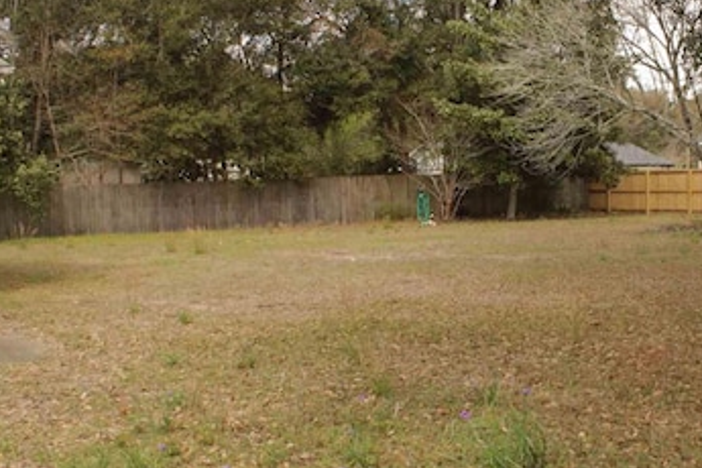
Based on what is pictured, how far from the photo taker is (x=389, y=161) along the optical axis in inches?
1188

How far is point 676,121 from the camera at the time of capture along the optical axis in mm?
20585

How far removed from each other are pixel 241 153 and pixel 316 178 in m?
2.76

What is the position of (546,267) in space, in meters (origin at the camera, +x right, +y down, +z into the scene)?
(2.95, 0.51, 13.34)

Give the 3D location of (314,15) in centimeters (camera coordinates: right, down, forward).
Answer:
(-109, -681, 2861)

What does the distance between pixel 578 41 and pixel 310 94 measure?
10.8 metres

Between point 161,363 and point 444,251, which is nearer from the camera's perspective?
point 161,363

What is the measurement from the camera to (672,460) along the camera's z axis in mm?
4134

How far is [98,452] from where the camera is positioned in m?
4.76

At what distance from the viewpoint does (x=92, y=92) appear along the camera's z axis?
2568 centimetres

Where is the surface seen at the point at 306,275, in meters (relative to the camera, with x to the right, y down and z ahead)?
(-0.64, 0.61, 13.35)

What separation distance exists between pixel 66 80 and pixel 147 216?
4188 mm

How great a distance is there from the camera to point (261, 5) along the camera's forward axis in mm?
27091

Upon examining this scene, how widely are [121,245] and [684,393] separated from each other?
17.5m

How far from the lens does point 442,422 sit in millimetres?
5095

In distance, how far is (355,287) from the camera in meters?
11.6

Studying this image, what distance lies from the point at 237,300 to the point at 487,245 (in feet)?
29.6

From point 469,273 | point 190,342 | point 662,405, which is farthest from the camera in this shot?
point 469,273

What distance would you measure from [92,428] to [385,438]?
170 cm

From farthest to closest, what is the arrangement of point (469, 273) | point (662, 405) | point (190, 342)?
point (469, 273) > point (190, 342) > point (662, 405)

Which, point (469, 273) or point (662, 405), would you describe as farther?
point (469, 273)

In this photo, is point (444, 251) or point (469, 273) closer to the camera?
point (469, 273)

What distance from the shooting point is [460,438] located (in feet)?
15.5
